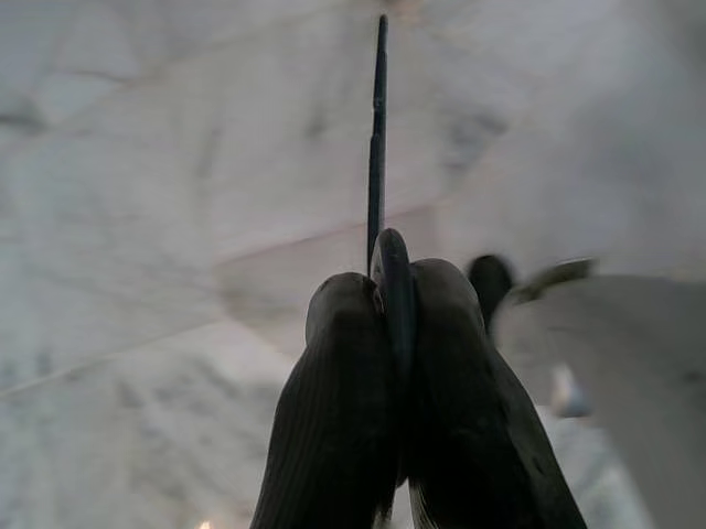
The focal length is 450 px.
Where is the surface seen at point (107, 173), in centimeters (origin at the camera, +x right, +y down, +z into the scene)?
(-45.3, -16.1, 80.5)

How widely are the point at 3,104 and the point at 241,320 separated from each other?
642 millimetres

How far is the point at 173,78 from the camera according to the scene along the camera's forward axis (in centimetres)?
78.5

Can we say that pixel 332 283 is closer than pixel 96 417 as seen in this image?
Yes

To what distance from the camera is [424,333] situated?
68 millimetres

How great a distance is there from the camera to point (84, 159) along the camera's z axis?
0.81m

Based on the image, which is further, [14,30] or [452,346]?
[14,30]

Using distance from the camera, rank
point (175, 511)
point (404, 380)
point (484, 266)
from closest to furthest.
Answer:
point (404, 380), point (484, 266), point (175, 511)

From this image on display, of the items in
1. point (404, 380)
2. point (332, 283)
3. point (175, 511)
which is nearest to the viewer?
point (404, 380)

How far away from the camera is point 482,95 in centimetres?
61.8

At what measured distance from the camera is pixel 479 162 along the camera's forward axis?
2.036ft

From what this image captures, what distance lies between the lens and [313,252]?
0.66 meters

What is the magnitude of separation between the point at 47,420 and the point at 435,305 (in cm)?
98.2

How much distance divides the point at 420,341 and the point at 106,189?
34.75 inches

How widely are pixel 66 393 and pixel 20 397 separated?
102 mm

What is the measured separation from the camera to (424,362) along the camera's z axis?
0.209 ft

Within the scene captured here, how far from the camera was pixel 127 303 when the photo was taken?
2.556 ft

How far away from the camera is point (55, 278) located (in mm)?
816

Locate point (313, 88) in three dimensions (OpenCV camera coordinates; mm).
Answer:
(-65, -262, 672)

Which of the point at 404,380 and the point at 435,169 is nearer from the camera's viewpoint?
the point at 404,380

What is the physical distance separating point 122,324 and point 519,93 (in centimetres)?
74.0

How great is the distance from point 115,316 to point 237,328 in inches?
10.09

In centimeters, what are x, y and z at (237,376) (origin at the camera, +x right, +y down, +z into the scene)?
(-18.7, 17.9, 69.6)
